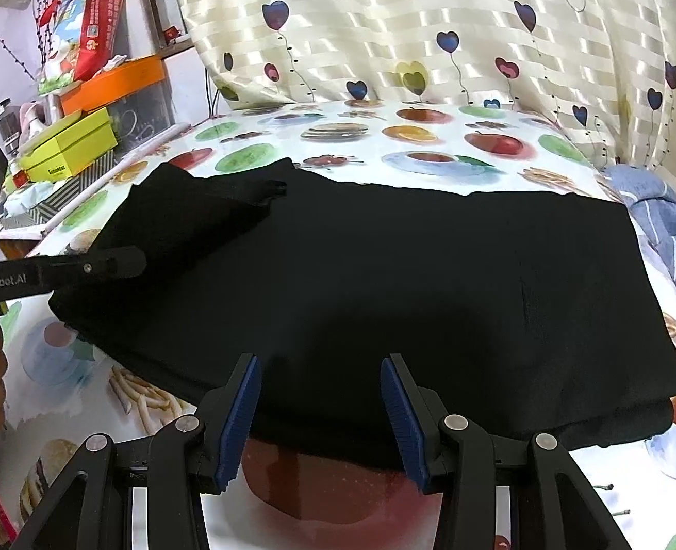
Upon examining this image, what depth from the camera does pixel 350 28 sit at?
0.460 m

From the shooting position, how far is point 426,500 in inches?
3.89

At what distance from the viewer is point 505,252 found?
0.180 metres

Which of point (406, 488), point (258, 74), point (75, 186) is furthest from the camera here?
point (258, 74)

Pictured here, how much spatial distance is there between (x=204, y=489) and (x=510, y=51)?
2.219 feet

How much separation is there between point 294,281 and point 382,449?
4.15 inches

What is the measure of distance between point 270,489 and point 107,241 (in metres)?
0.220

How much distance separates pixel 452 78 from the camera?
505mm

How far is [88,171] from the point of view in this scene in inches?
18.11

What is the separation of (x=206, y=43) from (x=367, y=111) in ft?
1.184

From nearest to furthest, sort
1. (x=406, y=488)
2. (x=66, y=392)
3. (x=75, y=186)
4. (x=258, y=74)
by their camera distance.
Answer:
1. (x=406, y=488)
2. (x=66, y=392)
3. (x=75, y=186)
4. (x=258, y=74)

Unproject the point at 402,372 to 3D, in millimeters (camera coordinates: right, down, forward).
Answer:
(22, 32, 101)

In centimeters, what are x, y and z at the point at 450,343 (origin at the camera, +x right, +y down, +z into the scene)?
(5.5, 3.3, 14.4)

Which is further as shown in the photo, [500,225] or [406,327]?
[500,225]

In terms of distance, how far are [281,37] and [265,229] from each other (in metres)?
0.507

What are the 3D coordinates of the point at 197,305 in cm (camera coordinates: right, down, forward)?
(-8.5, 1.8, 17.8)

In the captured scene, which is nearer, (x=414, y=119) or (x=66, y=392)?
(x=66, y=392)

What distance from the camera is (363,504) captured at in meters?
0.101

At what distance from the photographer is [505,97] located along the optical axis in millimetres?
493

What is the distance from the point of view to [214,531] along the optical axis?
0.302 feet

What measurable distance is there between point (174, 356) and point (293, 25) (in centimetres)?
60.7

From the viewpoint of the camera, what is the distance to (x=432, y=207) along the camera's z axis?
22.7 centimetres

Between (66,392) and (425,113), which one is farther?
(425,113)
